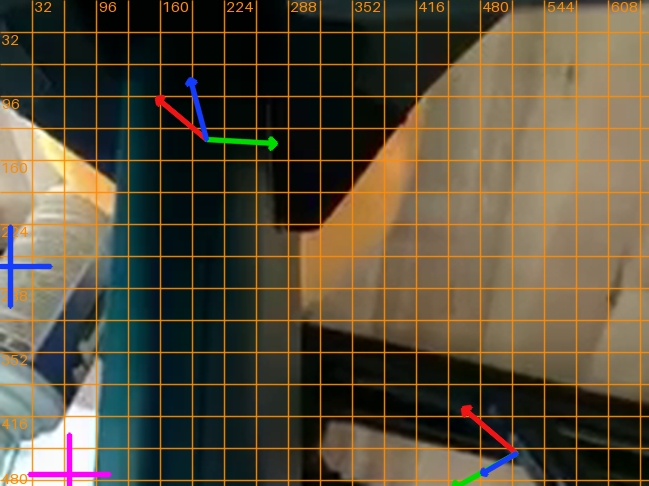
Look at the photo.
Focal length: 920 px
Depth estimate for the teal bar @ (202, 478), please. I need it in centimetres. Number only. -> 6.4
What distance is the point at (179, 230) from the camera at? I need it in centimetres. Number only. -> 7.0
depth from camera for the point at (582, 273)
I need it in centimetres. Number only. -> 48.8
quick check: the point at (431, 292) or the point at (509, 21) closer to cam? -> point at (509, 21)
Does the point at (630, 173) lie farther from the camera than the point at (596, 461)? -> no
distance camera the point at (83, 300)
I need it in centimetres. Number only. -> 44.4
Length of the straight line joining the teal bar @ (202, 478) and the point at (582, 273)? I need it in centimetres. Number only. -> 44.8
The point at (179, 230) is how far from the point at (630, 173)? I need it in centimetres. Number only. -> 39.5
